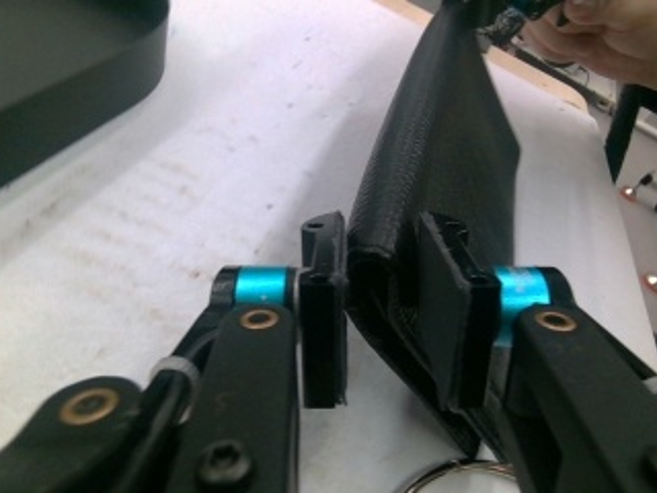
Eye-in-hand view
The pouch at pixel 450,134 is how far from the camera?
0.167 metres
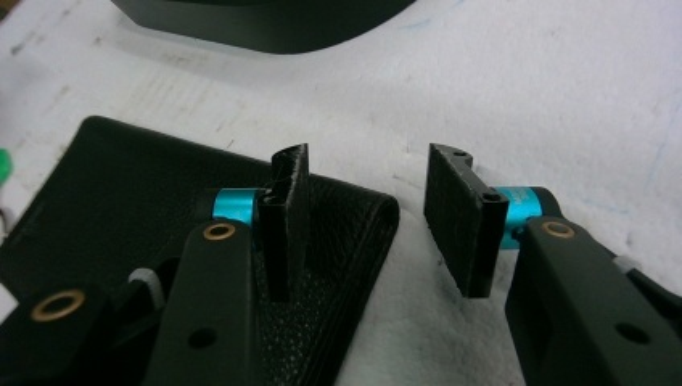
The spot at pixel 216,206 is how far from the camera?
0.083 metres
